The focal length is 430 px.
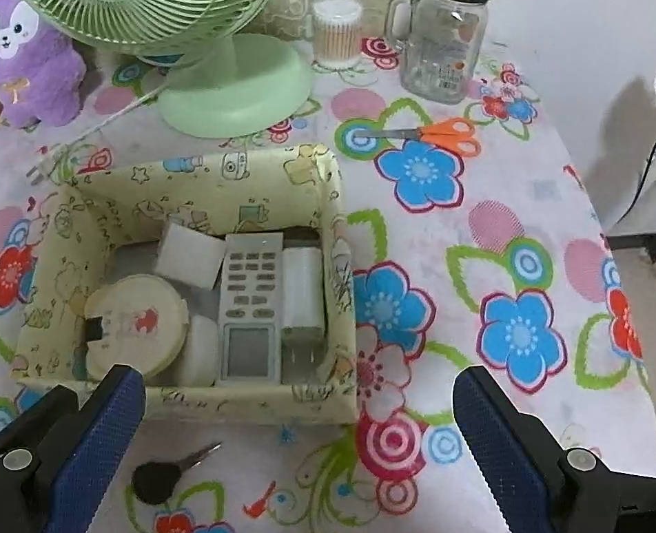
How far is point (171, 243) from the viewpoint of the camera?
0.931 feet

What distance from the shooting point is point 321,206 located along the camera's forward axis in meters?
0.283

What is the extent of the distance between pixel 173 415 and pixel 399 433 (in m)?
0.151

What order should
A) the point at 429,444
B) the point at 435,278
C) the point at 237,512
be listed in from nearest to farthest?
1. the point at 237,512
2. the point at 429,444
3. the point at 435,278

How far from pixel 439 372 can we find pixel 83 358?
256mm

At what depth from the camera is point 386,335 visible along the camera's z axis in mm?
310

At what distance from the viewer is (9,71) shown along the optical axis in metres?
0.342

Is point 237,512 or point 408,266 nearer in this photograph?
point 237,512

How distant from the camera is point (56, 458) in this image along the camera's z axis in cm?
6.6

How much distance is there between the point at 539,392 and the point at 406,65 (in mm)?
340

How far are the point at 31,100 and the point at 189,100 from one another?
20.0 cm

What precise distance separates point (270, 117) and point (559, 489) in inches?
15.94

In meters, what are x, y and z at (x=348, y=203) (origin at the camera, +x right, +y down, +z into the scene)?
(0.018, -0.054, 0.364)

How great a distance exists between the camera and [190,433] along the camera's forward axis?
0.274 m

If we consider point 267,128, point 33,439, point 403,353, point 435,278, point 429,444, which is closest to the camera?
point 33,439

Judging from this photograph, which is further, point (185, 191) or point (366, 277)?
point (366, 277)

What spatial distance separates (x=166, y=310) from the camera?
262 millimetres

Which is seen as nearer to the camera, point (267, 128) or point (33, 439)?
point (33, 439)

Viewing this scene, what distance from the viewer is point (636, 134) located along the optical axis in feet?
2.214

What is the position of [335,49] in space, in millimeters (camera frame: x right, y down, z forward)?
(11, -241, 430)

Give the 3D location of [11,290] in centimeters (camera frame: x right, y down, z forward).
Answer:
(-30.1, 2.5, 32.3)

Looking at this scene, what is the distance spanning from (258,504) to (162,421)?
0.299 ft

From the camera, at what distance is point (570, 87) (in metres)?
0.581
